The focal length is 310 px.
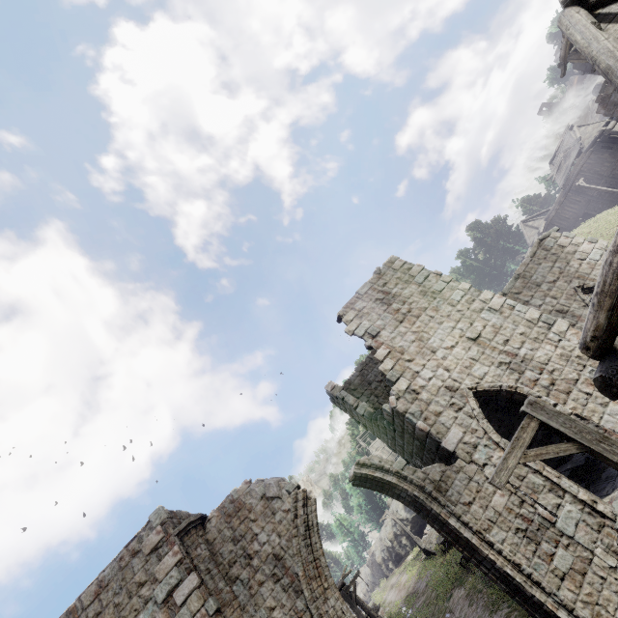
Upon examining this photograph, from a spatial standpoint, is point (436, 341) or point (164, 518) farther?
point (436, 341)

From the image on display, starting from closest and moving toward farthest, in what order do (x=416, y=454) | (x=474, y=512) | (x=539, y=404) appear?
1. (x=539, y=404)
2. (x=474, y=512)
3. (x=416, y=454)

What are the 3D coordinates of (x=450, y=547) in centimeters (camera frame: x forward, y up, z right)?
(2344, -1805, 1073)

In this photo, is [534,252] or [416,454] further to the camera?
[534,252]

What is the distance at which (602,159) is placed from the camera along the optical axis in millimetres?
32781

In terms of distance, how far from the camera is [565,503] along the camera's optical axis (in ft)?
25.5

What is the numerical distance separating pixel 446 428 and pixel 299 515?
5.04 meters

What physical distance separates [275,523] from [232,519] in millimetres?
1396

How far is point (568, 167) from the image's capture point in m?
36.0

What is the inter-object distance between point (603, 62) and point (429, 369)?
8433mm

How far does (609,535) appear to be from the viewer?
23.7 feet

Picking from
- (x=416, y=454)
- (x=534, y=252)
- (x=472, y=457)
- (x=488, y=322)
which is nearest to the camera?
(x=472, y=457)

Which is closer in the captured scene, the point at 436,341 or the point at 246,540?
the point at 246,540

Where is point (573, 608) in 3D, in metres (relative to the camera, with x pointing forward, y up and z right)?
(6.57, -6.38, 5.62)

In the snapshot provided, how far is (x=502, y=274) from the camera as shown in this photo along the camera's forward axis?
6334 cm

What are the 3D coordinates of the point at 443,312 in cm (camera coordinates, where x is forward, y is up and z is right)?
(1192, -13, 520)

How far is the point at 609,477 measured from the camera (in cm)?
908

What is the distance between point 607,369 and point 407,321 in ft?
23.8

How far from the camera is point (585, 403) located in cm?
897

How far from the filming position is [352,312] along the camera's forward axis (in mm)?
12898

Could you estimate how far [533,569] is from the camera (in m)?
7.23

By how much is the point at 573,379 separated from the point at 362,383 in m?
9.20

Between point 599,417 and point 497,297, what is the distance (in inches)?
185
